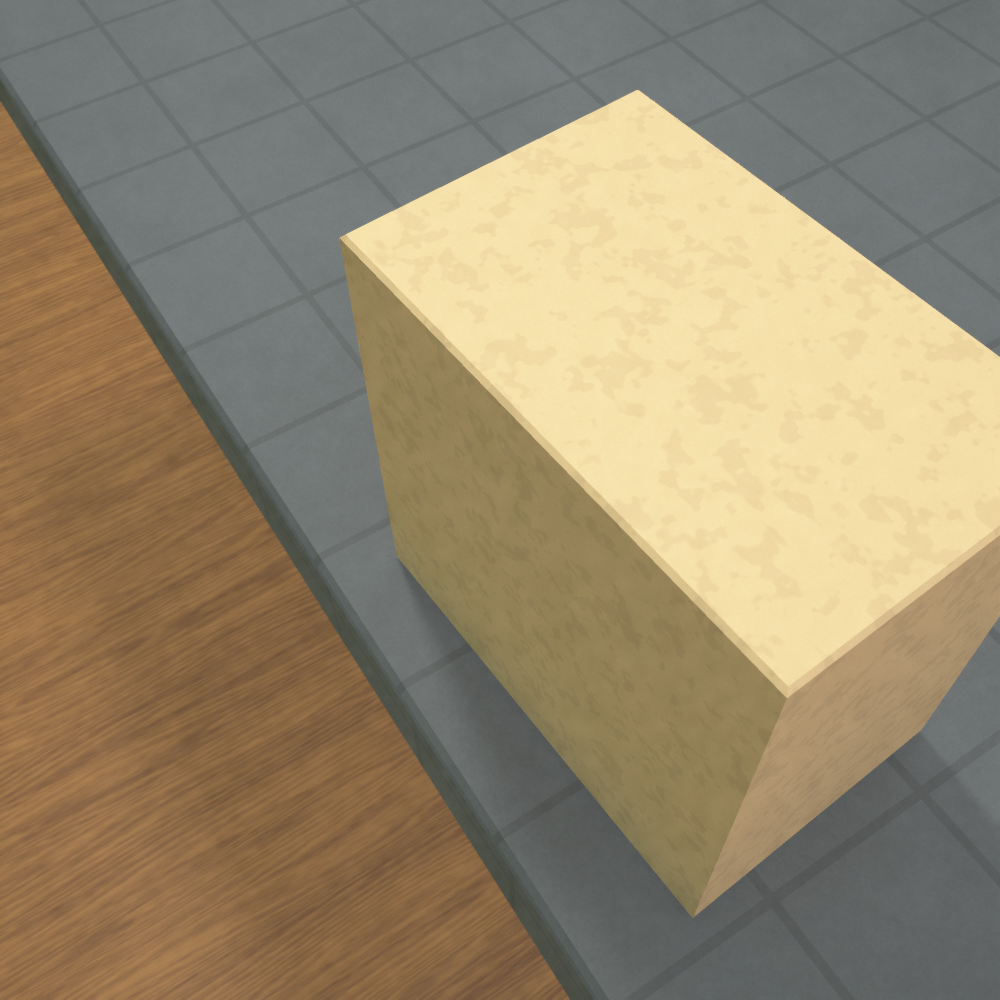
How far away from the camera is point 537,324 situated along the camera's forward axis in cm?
16.8

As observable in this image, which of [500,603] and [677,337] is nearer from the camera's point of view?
[677,337]

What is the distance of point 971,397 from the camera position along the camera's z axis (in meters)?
0.158

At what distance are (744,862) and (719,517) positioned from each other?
0.280ft

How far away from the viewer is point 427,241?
0.178 m

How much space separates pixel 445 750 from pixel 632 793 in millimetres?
46

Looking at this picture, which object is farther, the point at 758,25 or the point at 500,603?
the point at 758,25

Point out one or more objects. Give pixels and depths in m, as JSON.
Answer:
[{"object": "box", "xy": [680, 477], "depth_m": 0.151}]

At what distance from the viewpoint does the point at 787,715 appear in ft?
0.460

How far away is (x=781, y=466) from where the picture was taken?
0.498 ft

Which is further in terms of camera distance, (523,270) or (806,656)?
(523,270)

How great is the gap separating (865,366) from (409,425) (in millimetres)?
78

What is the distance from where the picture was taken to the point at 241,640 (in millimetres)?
1184

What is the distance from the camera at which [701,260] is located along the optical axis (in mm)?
175

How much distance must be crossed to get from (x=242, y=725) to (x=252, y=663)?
0.068 m

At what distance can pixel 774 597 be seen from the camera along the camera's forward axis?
14.0 centimetres

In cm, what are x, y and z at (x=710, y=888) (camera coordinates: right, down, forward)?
(3.7, 6.8, 19.9)

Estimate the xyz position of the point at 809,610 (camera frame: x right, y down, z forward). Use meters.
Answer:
(0.038, 0.014, 0.139)
